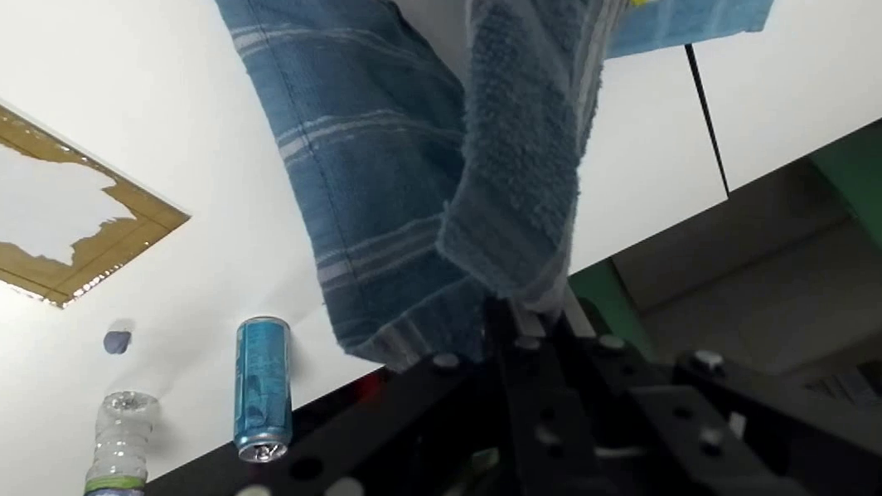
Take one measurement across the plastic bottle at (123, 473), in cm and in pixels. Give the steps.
Physical span ≈ 6.8 cm
Opposite edges: (91, 468), (146, 477)
Span in the image = √((146 − 91)² + (477 − 468)²) = 56 px
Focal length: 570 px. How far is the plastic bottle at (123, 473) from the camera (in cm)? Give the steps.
Depth = focal length × physical span / span in the image = 570 × 6.8 / 56 = 69.2 cm
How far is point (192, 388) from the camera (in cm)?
82.5
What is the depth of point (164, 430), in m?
0.904
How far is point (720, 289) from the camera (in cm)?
156.4
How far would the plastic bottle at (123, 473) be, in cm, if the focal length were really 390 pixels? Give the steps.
Depth = focal length × physical span / span in the image = 390 × 6.8 / 56 = 47.4 cm
